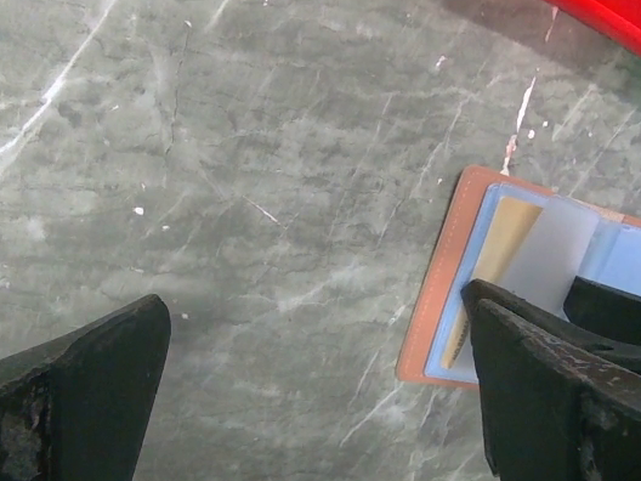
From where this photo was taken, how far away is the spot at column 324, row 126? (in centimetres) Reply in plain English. Looks like 20.9cm.
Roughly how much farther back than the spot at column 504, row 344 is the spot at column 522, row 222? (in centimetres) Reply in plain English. My estimate is 12.5cm.
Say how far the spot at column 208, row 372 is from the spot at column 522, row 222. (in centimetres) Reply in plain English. Roughly 15.7cm.
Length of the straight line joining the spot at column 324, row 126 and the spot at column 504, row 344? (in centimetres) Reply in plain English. They're about 12.0cm apart.
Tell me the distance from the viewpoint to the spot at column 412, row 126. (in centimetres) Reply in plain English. Approximately 22.1cm.
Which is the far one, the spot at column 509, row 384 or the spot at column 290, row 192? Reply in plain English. Probably the spot at column 290, row 192.
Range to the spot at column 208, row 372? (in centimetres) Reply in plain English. 21.5cm or so.
